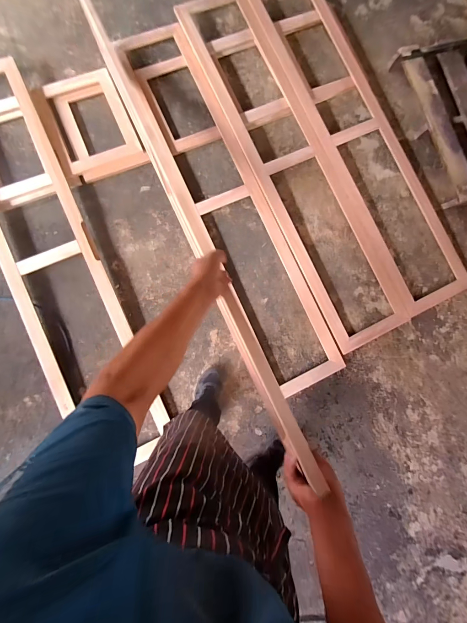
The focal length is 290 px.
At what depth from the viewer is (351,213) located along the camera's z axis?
1404 mm

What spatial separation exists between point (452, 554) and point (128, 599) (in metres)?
1.858

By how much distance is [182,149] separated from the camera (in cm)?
139.3

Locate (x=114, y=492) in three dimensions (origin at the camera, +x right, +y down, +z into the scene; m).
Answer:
(-0.093, 0.142, 0.245)

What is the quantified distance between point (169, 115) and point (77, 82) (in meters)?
0.444

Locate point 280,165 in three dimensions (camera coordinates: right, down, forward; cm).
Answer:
(23.7, -73.7, 141.0)

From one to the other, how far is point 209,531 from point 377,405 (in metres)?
1.162

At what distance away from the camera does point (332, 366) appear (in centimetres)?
138.5

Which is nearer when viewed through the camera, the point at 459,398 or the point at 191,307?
the point at 191,307

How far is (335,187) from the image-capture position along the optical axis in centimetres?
140.2

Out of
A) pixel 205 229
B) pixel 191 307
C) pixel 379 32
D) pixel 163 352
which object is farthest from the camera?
pixel 379 32

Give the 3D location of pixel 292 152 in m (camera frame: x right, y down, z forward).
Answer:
(0.308, -0.835, 1.454)

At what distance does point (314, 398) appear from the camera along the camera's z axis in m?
1.371

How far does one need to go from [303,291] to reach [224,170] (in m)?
0.722

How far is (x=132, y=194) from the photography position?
1.393 m

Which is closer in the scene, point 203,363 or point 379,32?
point 203,363

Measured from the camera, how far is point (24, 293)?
1278 mm

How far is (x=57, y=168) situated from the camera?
132.1 centimetres

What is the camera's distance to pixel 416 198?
1.419 metres

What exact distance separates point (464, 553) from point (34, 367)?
2106 millimetres

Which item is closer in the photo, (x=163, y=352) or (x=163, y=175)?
(x=163, y=352)

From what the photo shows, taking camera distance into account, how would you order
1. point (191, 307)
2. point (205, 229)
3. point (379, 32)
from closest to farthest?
point (191, 307) → point (205, 229) → point (379, 32)

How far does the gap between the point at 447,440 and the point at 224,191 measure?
1.607m
